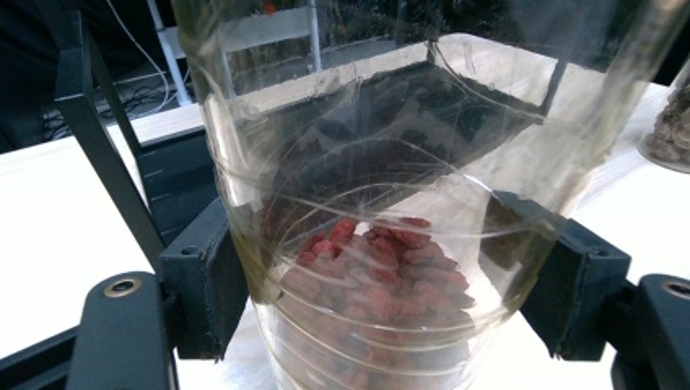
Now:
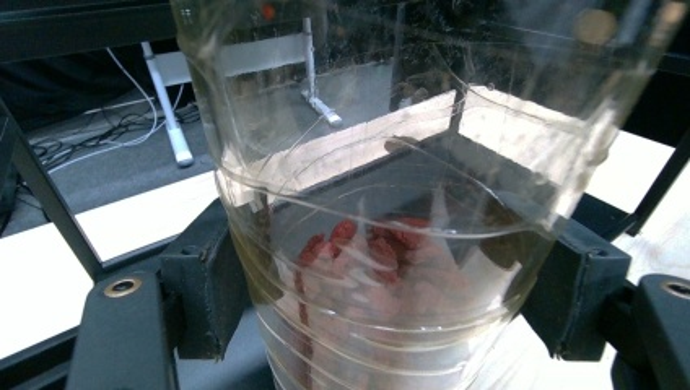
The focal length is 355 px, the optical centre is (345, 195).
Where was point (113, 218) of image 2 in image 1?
[144, 126]
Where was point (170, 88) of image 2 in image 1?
[181, 61]
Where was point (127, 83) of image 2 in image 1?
[139, 57]
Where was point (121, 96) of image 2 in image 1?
[133, 70]
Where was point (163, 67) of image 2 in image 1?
[174, 40]
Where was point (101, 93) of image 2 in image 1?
[115, 67]
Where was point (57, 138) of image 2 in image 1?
hidden
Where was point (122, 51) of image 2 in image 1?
[134, 23]
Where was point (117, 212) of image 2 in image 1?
[148, 122]
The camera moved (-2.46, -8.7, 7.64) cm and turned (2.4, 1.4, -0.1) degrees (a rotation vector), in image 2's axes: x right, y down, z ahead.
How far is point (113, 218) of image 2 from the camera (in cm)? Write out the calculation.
In image 1: (144, 126)
Lens distortion: small
With the camera's turn undone = (144, 126) rotated by (-2.4, -1.4, 0.1) degrees = (134, 140)
Shift in y = 140 - 218 = -78 px
Pixels from centre = 140 - 195 = -55 px
Depth = (focal length * move down - pixels from centre * move ahead) / shift = (355 * (-8.7) - (-55) * 7.64) / (-78) = (-3088.5 - (-420.2)) / (-78) = -2668.3 / (-78) = 34.2 cm
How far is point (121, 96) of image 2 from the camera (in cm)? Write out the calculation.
In image 1: (133, 70)
Lens distortion: small
With the camera's turn undone = (133, 70) rotated by (-2.4, -1.4, 0.1) degrees = (124, 84)
Shift in y = 84 - 96 = -12 px
Pixels from centre = 84 - 195 = -111 px
Depth = (focal length * move down - pixels from centre * move ahead) / shift = (355 * (-8.7) - (-111) * 7.64) / (-12) = (-3088.5 - (-848.04)) / (-12) = -2240.46 / (-12) = 186.7 cm
